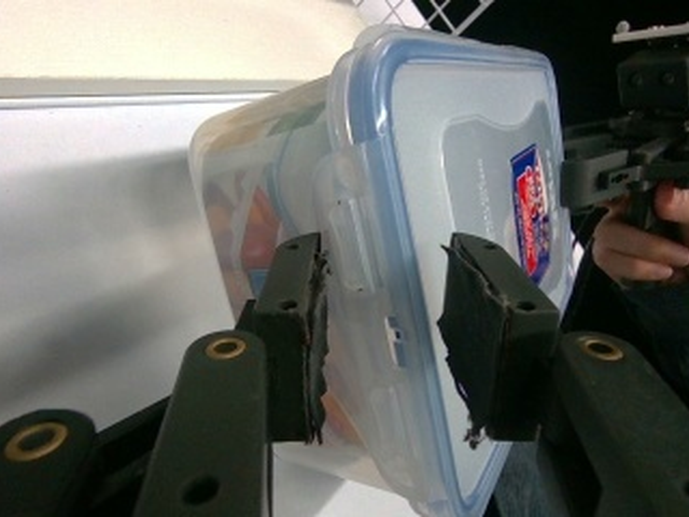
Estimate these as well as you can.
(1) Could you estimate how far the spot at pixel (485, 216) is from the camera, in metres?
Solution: 0.173
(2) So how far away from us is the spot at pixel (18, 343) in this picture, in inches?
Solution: 4.9
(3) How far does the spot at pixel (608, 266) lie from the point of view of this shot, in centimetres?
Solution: 32.0
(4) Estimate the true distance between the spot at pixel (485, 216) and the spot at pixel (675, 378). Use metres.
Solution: 0.287
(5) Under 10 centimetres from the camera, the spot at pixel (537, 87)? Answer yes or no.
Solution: No
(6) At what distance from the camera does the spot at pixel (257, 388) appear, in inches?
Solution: 2.4
